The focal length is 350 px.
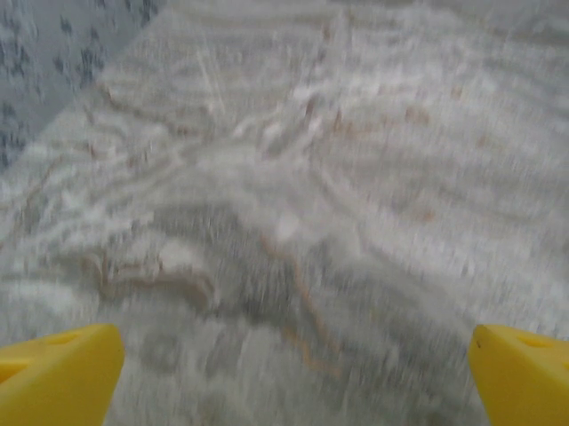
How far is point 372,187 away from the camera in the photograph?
178mm

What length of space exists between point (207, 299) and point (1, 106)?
24.0cm

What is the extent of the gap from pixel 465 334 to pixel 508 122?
13.2 centimetres

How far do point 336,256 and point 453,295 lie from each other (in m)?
0.05

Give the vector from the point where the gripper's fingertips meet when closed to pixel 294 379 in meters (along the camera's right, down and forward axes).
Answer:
(0.001, 0.027, 0.036)

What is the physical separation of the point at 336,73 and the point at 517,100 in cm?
11.4

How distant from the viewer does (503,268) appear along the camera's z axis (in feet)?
0.48

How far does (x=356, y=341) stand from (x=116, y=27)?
1.242 ft

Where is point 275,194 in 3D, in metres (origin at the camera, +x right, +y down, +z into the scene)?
(-0.007, -0.010, 0.181)

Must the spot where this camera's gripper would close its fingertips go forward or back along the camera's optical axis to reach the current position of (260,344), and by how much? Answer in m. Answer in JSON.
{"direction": "forward", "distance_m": 0.044}

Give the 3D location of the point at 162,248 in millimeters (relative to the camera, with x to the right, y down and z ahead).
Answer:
(-61, 17, 167)

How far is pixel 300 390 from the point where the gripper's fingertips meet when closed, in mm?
45

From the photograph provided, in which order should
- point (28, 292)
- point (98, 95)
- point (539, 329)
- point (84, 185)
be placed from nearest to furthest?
point (539, 329)
point (28, 292)
point (84, 185)
point (98, 95)

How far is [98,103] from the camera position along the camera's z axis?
0.24 meters

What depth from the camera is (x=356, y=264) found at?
154 mm

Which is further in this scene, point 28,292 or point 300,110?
point 300,110

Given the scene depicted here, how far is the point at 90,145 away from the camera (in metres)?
0.22

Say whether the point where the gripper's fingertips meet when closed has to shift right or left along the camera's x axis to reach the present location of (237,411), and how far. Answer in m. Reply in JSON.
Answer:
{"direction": "left", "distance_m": 0.020}

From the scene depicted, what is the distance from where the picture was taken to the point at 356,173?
18.5 centimetres

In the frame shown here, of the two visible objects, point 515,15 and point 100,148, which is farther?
point 515,15

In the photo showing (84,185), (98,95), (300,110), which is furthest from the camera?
(98,95)

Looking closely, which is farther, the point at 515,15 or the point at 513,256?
the point at 515,15

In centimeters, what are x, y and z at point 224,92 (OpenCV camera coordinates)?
(-4.4, -8.3, 23.8)

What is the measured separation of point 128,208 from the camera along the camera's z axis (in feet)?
0.60

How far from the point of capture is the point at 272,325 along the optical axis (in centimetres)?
14.1

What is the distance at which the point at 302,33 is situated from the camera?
0.28 metres

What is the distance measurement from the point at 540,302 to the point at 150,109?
24.0 centimetres
